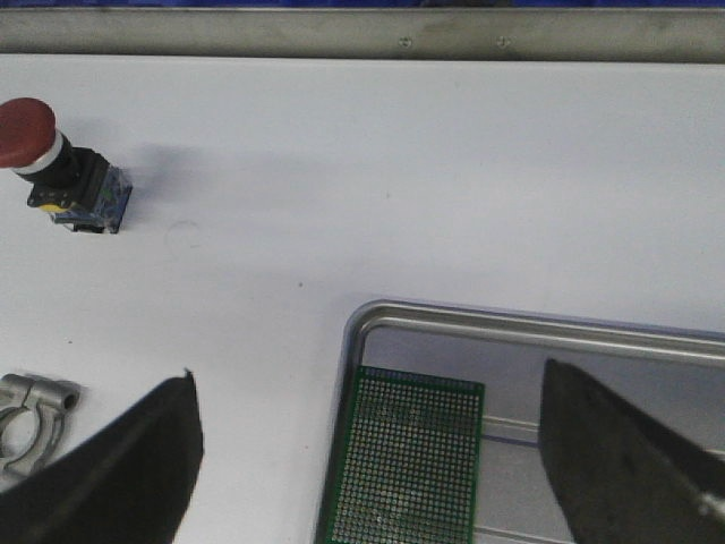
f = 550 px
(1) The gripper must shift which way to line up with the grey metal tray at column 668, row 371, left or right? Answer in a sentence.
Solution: In this image, the grey metal tray at column 668, row 371 sits on the gripper's right.
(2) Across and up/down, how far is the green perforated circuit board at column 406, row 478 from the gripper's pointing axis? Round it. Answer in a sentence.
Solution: In the gripper's own frame, pointing the fingers straight at the green perforated circuit board at column 406, row 478 calls for a shift of 2 cm to the right and 10 cm down.
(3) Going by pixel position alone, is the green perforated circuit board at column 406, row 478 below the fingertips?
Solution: Yes.
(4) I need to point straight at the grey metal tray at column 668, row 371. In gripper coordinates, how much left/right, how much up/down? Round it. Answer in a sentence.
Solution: In the tool frame, pointing the fingers straight at the grey metal tray at column 668, row 371 calls for a shift of 13 cm to the right and 6 cm down.
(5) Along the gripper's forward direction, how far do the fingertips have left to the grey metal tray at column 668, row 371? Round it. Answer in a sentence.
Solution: To be level with the grey metal tray at column 668, row 371, the gripper must still advance 11 cm.
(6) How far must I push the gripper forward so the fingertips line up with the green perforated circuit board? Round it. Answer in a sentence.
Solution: Counting only the direction the gripper points, the green perforated circuit board is ahead of the jaw tips by 9 cm.
